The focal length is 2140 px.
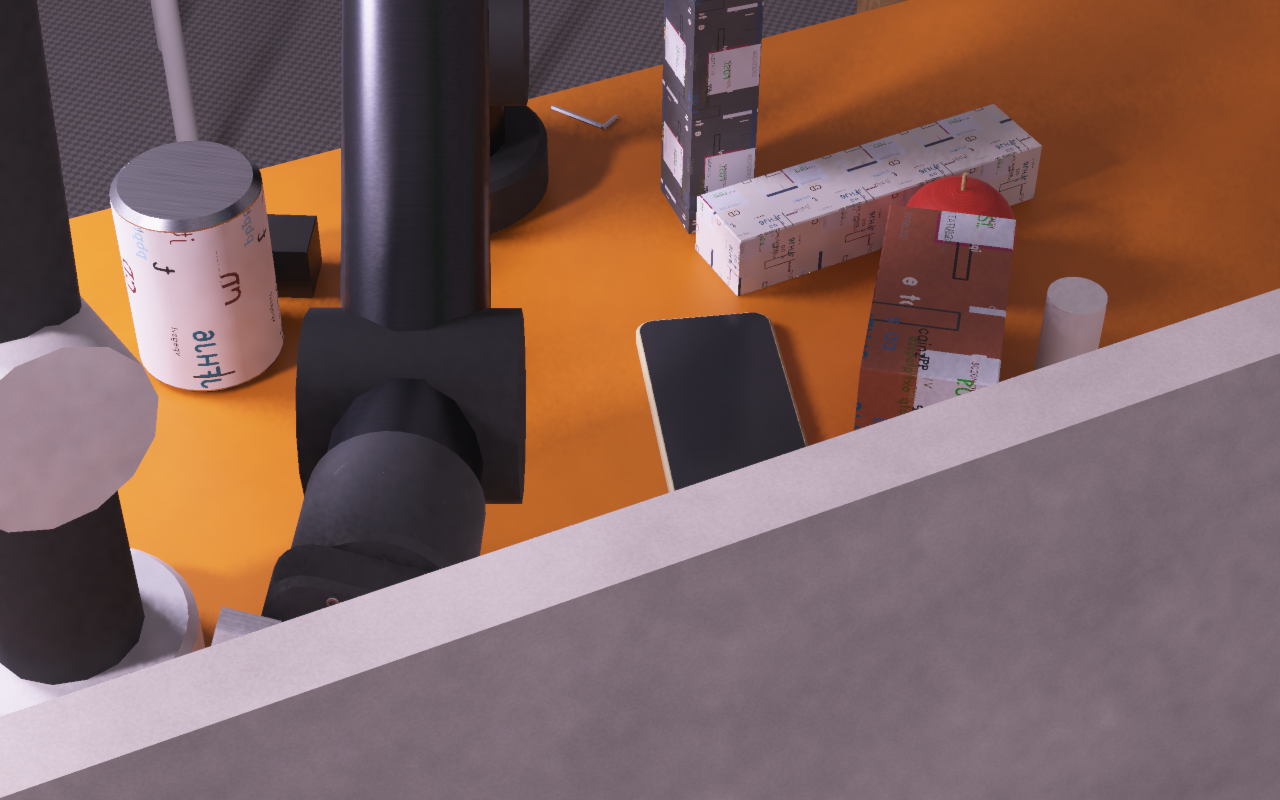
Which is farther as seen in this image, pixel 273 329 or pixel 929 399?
pixel 273 329

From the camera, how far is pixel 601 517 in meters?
0.470

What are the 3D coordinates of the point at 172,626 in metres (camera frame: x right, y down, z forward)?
(-0.203, 0.098, 0.929)

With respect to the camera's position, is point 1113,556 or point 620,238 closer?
point 1113,556

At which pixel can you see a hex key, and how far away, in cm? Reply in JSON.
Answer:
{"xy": [584, 118], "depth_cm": 127.9}

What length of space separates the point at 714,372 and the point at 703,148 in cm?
13.8

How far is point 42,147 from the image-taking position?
2.473ft

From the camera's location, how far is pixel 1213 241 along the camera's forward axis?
1198mm

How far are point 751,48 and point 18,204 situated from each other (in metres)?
0.483

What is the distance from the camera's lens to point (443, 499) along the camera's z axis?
0.833 metres

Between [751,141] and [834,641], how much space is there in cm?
69.6

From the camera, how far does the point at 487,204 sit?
0.949 m

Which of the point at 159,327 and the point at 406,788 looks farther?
the point at 159,327

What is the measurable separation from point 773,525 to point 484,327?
45.7cm

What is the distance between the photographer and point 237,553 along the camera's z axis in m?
1.011

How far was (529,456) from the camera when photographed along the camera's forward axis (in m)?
1.062

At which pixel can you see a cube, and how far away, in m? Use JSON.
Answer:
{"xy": [295, 254], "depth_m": 1.134}

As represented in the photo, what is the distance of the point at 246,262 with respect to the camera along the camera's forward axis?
1053 millimetres

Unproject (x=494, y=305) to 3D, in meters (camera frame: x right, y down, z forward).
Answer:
(-0.078, -0.051, 1.151)
